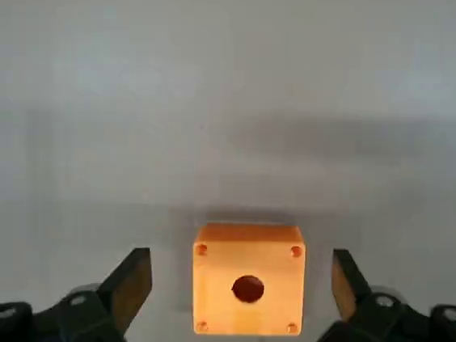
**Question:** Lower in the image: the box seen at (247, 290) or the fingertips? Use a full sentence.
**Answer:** The box seen at (247, 290) is lower in the image.

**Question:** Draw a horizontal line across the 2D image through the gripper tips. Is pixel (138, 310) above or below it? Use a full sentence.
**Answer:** Pixel (138, 310) appears below the gripper tips in the 2D image.

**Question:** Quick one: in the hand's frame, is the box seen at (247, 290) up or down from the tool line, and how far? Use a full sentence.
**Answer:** According to the wrist camera, the box seen at (247, 290) sits relative to the claw's center line at 0.055 m down.

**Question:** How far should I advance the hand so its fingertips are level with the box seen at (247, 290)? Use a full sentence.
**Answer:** Along the tool axis, the box seen at (247, 290) sits beyond the tool tip by 0.058 m.

